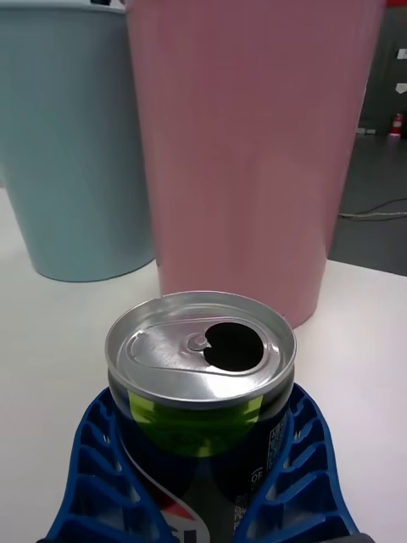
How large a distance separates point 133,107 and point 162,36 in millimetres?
117

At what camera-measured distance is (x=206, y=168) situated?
194 millimetres

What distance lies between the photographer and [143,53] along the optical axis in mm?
184

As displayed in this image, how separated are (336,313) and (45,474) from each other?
240 millimetres

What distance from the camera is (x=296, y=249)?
0.735ft

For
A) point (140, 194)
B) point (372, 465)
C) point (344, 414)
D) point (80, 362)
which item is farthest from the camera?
point (140, 194)

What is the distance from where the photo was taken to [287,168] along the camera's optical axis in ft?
0.62

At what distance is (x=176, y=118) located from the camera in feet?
0.61

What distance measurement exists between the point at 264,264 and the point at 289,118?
0.09m

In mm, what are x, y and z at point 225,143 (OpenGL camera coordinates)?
(14, 72, -183)

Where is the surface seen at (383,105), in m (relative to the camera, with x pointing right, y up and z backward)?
(3.011, 2.768, -5.399)

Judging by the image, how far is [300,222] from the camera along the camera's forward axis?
0.700 feet

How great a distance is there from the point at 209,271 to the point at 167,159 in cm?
7.9

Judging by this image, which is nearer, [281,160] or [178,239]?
[281,160]

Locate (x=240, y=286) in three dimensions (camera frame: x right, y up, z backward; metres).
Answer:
(0.028, -0.009, -0.234)

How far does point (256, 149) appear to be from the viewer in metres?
0.18

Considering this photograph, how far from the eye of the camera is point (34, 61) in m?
0.23

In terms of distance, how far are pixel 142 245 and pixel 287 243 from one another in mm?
175

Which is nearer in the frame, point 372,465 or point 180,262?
point 372,465

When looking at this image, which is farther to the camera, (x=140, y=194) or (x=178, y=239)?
(x=140, y=194)

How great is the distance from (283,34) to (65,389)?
0.786 ft

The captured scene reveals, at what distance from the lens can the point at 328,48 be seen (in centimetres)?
16.2

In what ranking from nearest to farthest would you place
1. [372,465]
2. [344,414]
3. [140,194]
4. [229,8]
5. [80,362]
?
[229,8]
[372,465]
[344,414]
[80,362]
[140,194]
